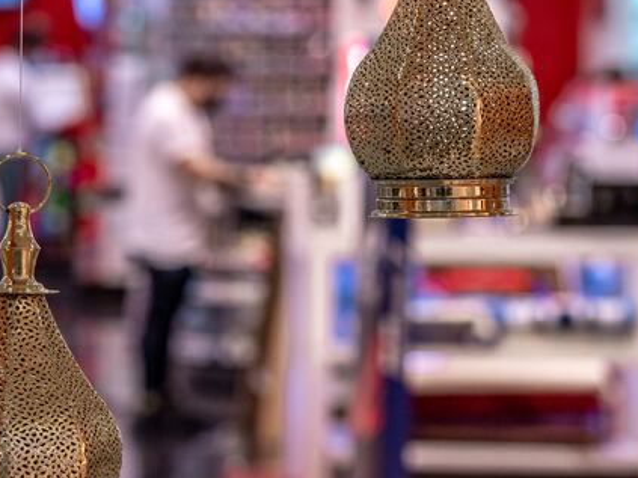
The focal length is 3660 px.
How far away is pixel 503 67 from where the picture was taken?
4.34m

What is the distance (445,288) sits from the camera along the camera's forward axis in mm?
13483

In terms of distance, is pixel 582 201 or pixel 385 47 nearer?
pixel 385 47

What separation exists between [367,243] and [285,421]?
3.02 metres

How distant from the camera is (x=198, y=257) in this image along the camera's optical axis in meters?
16.3

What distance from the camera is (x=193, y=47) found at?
21.0m

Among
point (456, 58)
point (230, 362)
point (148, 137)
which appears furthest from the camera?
point (230, 362)

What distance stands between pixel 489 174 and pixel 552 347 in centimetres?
862

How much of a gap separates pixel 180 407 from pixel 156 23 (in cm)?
582

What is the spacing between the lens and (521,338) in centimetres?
1305

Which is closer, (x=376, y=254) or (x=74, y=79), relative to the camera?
(x=376, y=254)

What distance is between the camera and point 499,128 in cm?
435

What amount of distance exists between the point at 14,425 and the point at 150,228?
1205 centimetres

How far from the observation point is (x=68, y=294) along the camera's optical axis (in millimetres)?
25832

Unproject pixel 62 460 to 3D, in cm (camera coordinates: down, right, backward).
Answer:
(25, -29, -413)

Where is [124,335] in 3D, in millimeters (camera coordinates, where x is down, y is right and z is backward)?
(580, -1169, -22000)

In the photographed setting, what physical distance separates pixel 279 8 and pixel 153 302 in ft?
15.4

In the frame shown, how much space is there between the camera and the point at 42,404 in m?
4.13

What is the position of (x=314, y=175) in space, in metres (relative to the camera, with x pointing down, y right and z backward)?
(-0.23, -0.02, -13.32)

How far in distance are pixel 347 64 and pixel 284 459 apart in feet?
5.79

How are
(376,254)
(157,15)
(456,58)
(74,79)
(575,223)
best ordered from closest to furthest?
1. (456,58)
2. (376,254)
3. (575,223)
4. (157,15)
5. (74,79)

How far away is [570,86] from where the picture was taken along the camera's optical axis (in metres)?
38.0

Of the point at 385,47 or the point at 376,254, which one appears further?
the point at 376,254
